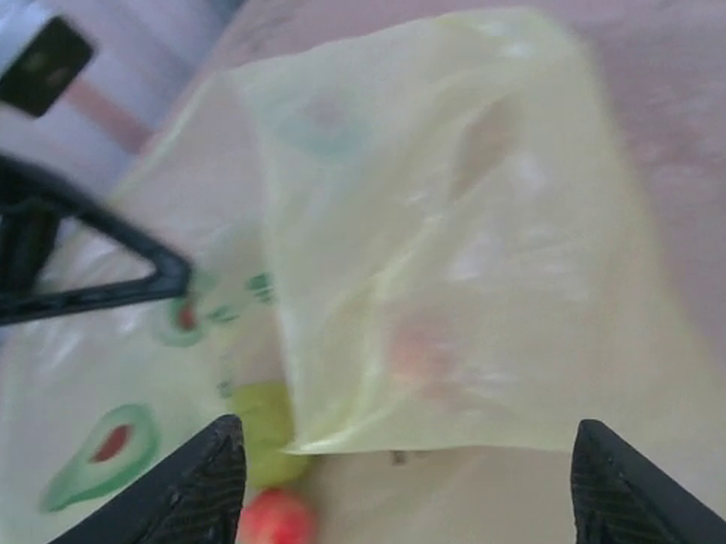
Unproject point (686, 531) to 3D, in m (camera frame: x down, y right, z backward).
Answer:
(0.028, 0.035, -0.062)

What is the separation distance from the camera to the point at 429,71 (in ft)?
0.79

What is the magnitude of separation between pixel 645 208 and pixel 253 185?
35.5cm

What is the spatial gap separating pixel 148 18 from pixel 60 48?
0.59 metres

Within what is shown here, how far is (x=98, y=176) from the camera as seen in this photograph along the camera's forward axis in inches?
29.76

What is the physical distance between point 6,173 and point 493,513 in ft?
0.91

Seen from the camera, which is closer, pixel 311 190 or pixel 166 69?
pixel 311 190

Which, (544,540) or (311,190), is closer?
(311,190)

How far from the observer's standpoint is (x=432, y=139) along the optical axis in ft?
0.77

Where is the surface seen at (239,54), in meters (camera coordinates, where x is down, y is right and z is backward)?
(-0.261, -0.147, -0.712)

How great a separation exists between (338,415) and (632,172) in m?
0.26

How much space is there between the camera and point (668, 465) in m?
0.29

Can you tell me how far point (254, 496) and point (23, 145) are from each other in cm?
53.2

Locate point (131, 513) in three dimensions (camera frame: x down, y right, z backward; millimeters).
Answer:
(27, -26, -70)

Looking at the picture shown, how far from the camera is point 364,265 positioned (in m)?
0.24

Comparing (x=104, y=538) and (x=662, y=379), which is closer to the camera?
(x=104, y=538)

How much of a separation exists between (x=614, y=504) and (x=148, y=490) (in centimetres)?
5.9

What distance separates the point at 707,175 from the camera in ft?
1.13

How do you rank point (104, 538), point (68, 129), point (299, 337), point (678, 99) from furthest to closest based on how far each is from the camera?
point (68, 129)
point (678, 99)
point (299, 337)
point (104, 538)

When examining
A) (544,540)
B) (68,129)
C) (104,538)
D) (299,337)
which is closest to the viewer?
(104,538)

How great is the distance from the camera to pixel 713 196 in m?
0.34

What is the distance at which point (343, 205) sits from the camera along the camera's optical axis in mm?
239

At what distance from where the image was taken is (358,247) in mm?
240
